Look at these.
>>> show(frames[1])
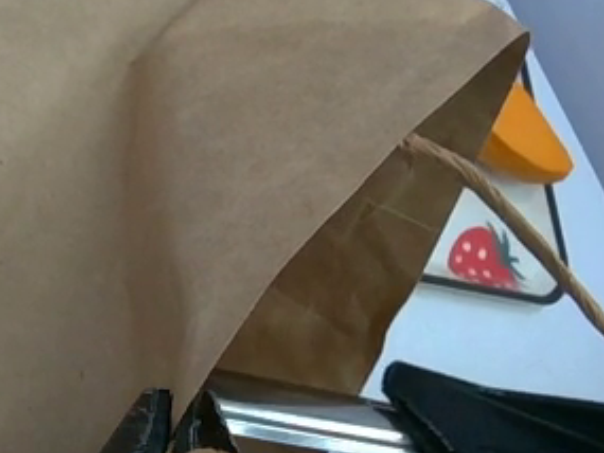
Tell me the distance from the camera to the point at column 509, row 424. 23.6 centimeters
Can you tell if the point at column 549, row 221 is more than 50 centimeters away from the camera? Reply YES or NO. YES
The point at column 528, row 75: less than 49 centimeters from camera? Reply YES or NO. NO
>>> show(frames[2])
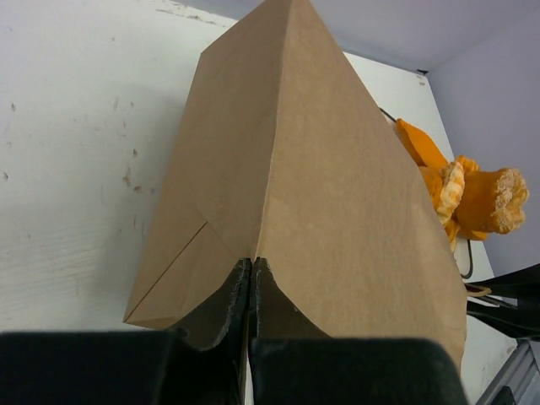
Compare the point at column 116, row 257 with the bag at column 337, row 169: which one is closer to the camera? the bag at column 337, row 169
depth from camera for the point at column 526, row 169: 76.5 centimeters
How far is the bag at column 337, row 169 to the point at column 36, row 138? 25.7 centimeters
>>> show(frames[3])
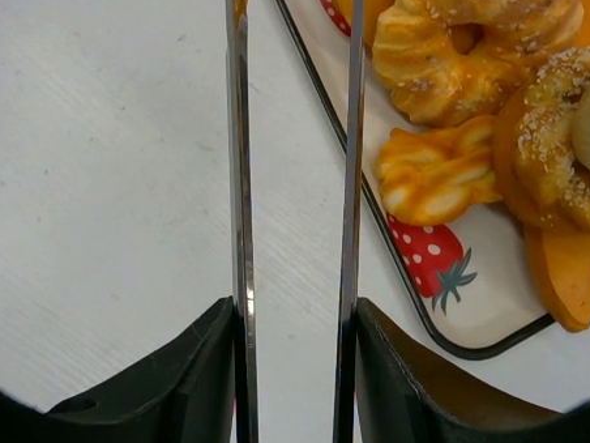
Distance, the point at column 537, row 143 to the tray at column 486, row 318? 16.0 centimeters
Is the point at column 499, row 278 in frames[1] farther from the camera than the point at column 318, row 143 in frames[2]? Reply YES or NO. YES
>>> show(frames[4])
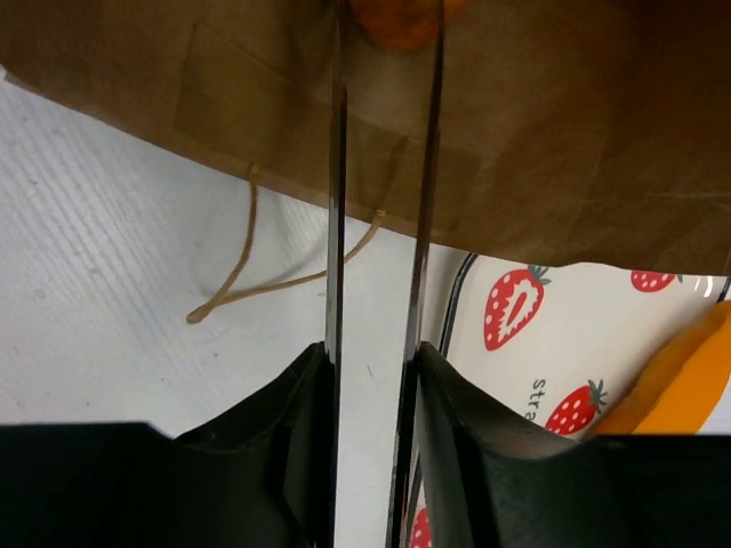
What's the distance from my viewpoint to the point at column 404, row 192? 23.6 centimeters
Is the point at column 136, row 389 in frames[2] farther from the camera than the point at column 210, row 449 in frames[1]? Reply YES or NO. NO
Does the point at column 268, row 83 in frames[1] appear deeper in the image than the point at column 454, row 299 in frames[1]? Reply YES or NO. NO
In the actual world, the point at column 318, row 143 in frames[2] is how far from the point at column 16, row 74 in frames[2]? 27.5 centimeters
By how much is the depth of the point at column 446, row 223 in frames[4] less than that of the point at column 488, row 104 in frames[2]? 56.4 centimeters
